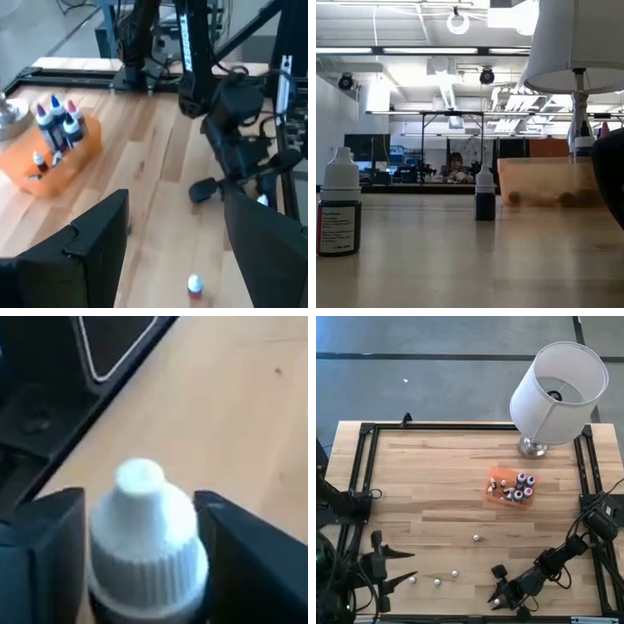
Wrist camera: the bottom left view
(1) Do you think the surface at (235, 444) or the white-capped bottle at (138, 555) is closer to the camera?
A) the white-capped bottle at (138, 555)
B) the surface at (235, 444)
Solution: A
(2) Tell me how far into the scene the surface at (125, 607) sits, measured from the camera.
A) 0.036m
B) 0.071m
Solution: B
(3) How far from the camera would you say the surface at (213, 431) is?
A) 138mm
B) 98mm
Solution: A
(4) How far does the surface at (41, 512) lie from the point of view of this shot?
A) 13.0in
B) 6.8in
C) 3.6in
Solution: C
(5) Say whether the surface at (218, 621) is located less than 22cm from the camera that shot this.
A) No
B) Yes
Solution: B
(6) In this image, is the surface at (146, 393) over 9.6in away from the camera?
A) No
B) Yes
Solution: A
